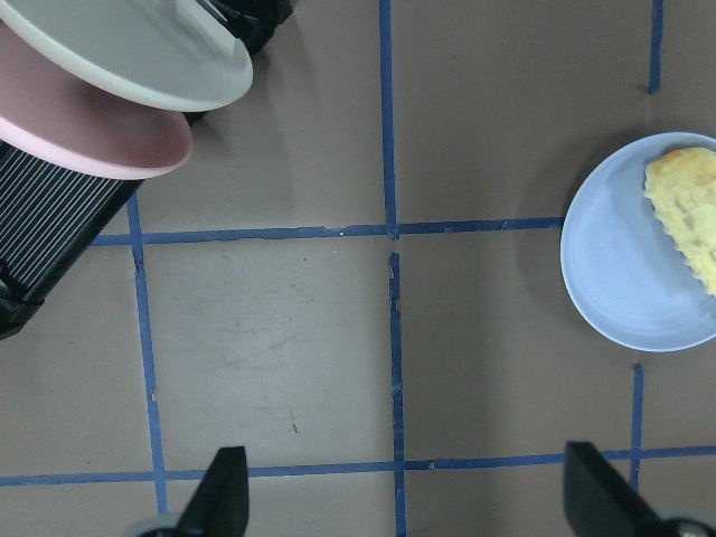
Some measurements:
gap between jaw tips and the plate at column 632, row 285 in centimetres? Answer in JSON. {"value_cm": 42.0}
